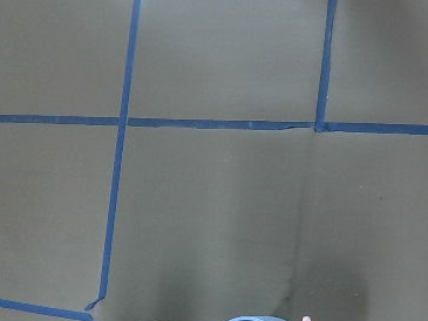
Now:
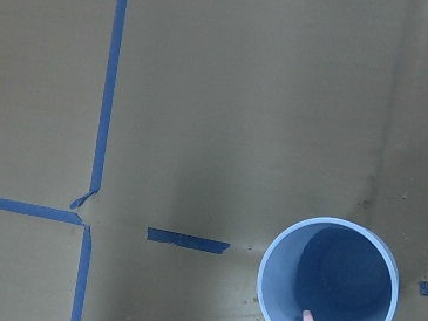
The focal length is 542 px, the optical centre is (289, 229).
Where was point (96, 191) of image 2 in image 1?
[103, 297]
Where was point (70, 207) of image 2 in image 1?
[85, 310]
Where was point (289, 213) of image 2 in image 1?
[236, 308]
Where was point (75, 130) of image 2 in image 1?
[87, 254]
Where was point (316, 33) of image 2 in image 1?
[248, 184]
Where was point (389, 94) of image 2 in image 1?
[298, 224]
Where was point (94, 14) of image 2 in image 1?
[99, 173]
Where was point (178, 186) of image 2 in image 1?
[160, 292]
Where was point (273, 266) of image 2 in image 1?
out of view
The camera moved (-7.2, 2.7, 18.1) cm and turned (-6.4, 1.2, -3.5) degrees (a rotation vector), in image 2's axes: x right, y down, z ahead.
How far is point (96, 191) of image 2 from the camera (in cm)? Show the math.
Match in image 1: (103, 297)
Lens distortion: small
Without the rotation = (103, 297) rotated by (6.4, -1.2, 3.5) degrees = (90, 225)
Disparity in y = 225 − 191 = 34 px
Pixels from centre = 225 − 229 = -4 px
Depth = (focal length × move down − pixels from centre × move ahead) ÷ disparity = (542 × 2.7 − (-4) × 18.1) ÷ 34 = (1463.4 − (-72.4)) ÷ 34 = 1535.8 ÷ 34 = 45.2 cm
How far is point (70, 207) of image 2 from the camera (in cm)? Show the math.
Match in image 1: (85, 310)
Lens distortion: small
Without the rotation = (85, 310) rotated by (6.4, -1.2, 3.5) degrees = (71, 236)
Disparity in y = 236 − 207 = 29 px
Pixels from centre = 236 − 229 = 7 px
Depth = (focal length × move down − pixels from centre × move ahead) ÷ disparity = (542 × 2.7 − 7 × 18.1) ÷ 29 = (1463.4 − 126.7) ÷ 29 = 1336.7 ÷ 29 = 46.1 cm
